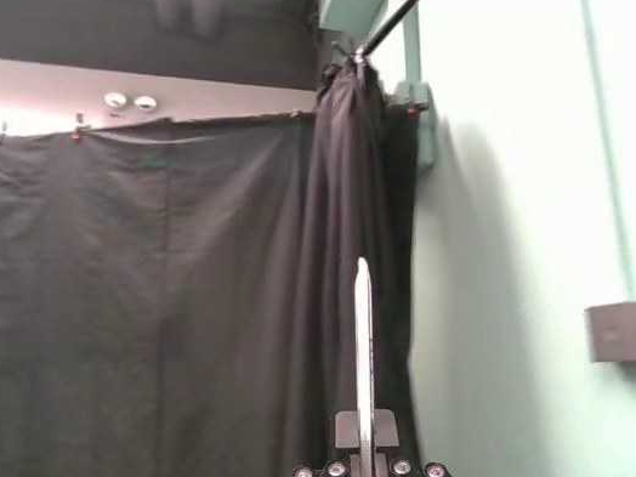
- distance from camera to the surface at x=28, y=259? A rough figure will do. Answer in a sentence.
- The depth is 1.4 metres.
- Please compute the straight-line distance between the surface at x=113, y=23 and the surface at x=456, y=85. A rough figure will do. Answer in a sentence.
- It's about 2.1 metres.
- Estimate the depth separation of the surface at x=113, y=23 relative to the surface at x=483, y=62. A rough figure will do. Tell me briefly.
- Roughly 1.5 metres farther from the camera.
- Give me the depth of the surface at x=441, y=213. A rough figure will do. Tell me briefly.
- Looks like 1.3 metres.
